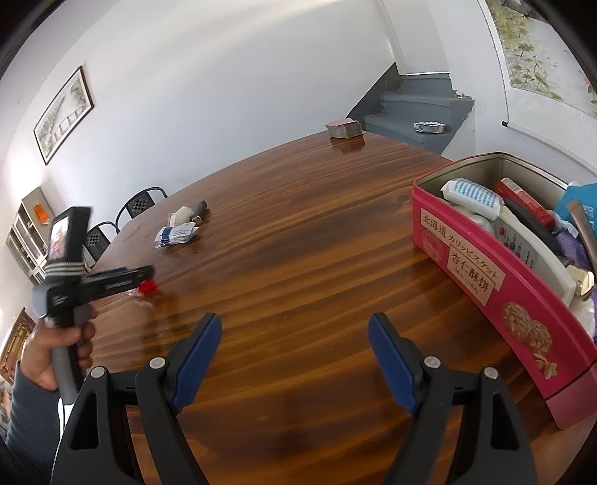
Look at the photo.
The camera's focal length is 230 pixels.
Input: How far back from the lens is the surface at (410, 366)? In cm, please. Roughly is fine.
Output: Roughly 7cm from the viewpoint.
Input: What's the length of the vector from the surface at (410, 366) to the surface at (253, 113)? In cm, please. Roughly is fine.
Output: Around 194cm.
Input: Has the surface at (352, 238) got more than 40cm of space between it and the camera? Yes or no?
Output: no
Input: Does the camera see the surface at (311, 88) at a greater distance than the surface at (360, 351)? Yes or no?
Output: yes
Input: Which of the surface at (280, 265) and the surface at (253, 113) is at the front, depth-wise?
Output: The surface at (280, 265), it seems.
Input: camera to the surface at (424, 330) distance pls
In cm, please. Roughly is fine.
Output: Looks like 13cm.
